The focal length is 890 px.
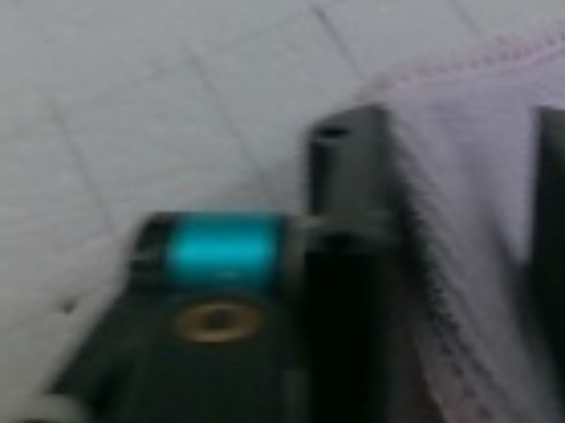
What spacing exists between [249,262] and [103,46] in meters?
0.057

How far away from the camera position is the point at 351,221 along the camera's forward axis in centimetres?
7.5

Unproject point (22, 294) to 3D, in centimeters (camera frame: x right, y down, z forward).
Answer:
(-3.0, 1.0, 10.9)

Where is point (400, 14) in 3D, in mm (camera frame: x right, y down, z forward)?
(18, -29, 129)

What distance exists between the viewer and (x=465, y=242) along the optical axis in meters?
0.096

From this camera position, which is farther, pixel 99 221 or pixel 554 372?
pixel 99 221

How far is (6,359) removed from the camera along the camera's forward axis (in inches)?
4.16

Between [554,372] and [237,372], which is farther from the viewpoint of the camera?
[554,372]

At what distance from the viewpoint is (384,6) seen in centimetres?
12.9

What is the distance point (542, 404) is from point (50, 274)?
0.059 meters

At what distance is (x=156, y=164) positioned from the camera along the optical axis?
4.59 inches

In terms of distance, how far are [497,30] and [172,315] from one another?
3.09 inches

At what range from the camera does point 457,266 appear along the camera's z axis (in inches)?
3.72

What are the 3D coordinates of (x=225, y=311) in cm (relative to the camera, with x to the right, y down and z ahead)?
(-0.4, 0.8, 7.1)

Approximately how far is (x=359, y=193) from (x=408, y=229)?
18 millimetres

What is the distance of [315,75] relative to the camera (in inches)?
4.86

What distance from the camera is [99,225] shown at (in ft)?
0.370

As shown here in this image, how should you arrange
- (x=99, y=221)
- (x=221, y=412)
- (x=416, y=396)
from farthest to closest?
(x=99, y=221) → (x=416, y=396) → (x=221, y=412)

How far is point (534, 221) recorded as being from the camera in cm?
9.3

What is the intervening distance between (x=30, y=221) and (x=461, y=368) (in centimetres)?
5.6

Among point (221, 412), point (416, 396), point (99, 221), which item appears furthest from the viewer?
point (99, 221)

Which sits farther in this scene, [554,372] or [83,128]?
[83,128]

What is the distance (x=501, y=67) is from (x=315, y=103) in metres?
0.026
